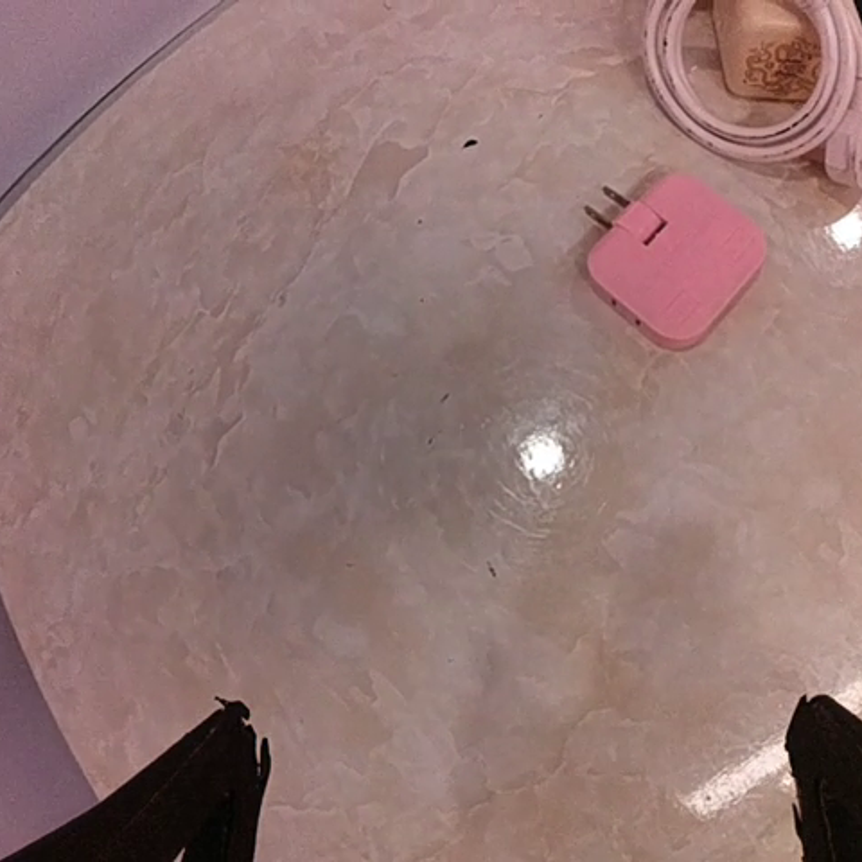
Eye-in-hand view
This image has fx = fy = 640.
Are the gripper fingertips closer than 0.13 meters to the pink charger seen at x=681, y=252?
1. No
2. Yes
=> 1
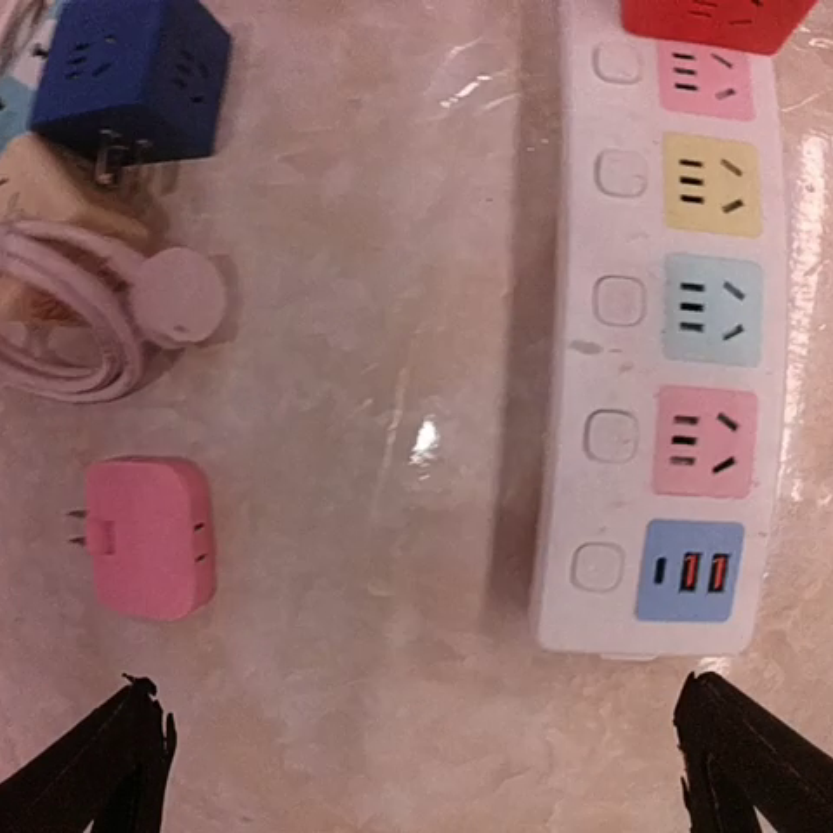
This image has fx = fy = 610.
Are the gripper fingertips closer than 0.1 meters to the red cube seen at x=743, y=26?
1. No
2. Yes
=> 1
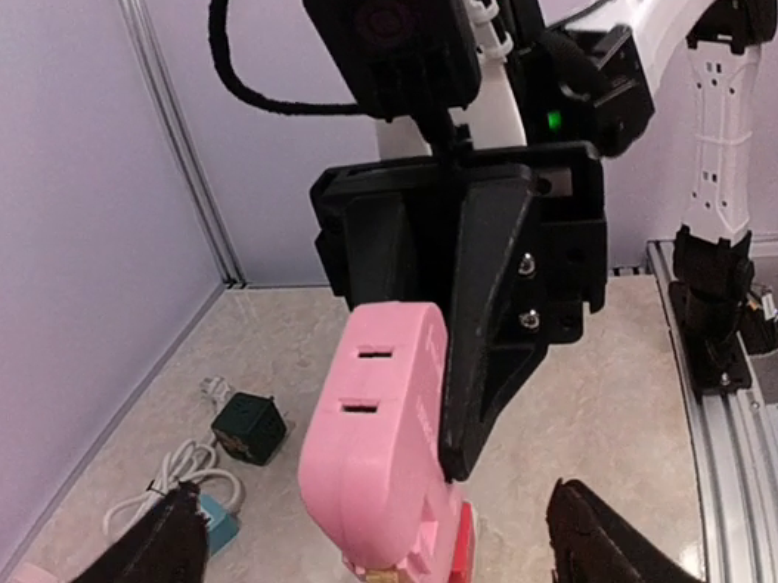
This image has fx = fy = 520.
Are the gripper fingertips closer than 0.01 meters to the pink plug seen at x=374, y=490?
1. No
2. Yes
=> 1
